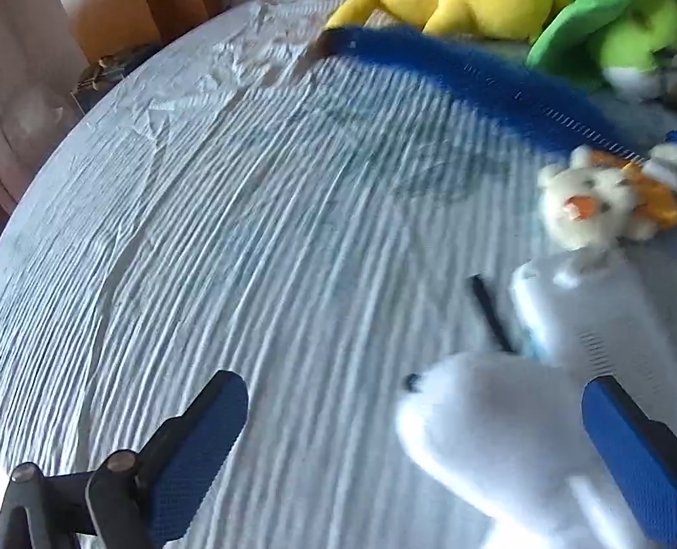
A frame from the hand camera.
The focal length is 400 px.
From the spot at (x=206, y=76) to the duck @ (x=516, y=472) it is 21 inches.
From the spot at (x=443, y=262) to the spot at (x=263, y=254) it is 5 inches.
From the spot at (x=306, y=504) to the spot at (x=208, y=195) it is 9 inches.
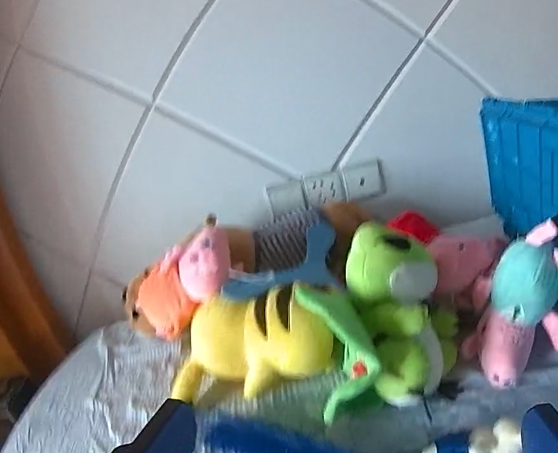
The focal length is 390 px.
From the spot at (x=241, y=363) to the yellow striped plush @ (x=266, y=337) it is 2 inches.
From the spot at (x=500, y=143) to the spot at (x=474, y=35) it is 16 inches.
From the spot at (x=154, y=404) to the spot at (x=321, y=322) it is 12 inches.
